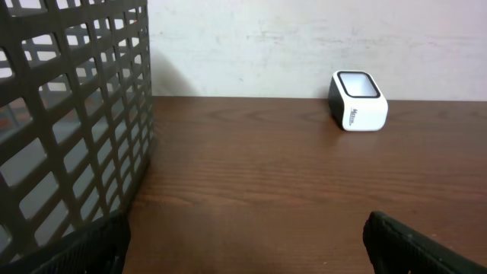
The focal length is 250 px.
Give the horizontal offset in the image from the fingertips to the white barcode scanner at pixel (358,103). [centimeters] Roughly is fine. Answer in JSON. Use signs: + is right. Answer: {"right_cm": 21}
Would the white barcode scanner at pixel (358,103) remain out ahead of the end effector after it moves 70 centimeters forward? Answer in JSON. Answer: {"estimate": false}
